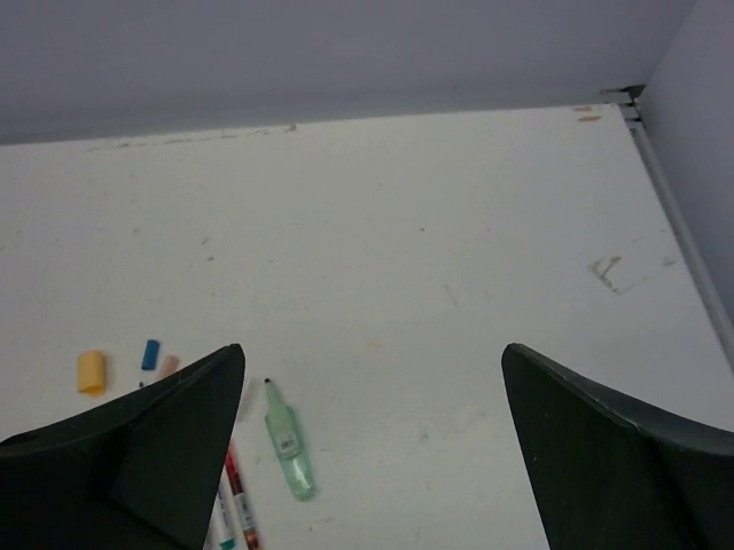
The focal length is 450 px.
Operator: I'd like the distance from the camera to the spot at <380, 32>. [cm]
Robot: 54.7 centimetres
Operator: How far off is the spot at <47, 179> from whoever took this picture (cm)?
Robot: 58.8 centimetres
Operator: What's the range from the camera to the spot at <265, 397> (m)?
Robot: 0.444 metres
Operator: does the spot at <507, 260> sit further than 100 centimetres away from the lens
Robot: No
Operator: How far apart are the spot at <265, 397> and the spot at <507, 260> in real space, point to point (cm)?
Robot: 29.7 centimetres
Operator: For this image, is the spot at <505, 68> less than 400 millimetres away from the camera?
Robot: No
